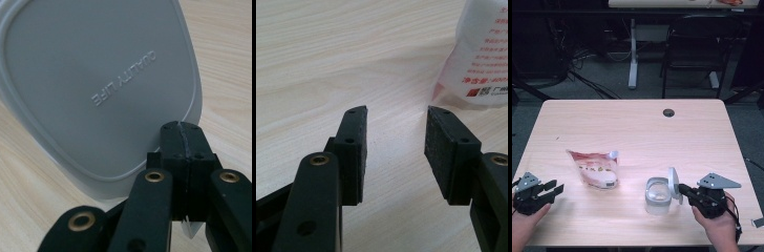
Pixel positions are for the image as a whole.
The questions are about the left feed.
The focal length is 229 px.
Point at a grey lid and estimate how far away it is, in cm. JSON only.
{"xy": [94, 89], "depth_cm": 8.4}
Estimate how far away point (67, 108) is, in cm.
9.0
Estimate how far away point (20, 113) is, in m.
0.089
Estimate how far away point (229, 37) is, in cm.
35.0
